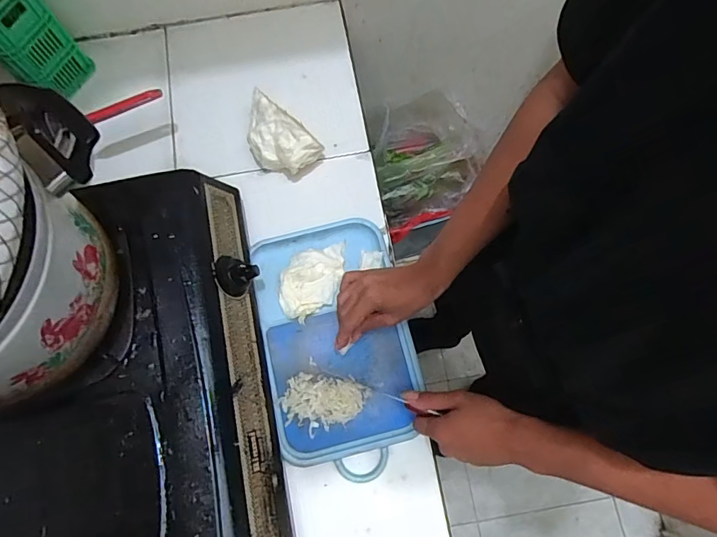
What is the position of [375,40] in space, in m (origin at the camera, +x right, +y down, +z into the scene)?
(0.035, -0.453, 0.927)

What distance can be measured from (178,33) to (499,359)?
1142 mm

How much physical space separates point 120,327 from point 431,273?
14.28 inches

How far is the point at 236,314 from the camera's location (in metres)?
0.575

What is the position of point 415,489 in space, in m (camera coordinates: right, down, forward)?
(0.072, 0.280, 0.579)

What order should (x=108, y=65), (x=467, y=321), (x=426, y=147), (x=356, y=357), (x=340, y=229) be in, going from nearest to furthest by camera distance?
(x=356, y=357)
(x=340, y=229)
(x=108, y=65)
(x=426, y=147)
(x=467, y=321)

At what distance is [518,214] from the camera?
0.417 metres

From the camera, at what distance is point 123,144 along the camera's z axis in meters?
0.740

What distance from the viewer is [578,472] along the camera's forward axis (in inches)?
16.76

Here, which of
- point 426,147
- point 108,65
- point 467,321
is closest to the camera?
point 108,65

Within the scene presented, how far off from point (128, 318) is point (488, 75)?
0.933 meters

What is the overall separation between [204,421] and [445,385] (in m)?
1.041

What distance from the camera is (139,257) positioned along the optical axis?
0.546 metres

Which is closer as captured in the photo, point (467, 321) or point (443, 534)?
point (443, 534)

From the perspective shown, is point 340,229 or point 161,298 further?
point 340,229

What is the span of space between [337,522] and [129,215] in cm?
45.5

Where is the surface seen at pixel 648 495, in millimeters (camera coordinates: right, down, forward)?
(245, 191, 384)

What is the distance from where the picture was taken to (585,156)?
15.50 inches

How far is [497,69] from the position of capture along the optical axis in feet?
3.514

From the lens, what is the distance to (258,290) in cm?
65.5

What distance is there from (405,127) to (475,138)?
0.232m

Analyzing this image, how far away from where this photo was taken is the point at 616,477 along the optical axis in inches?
15.78
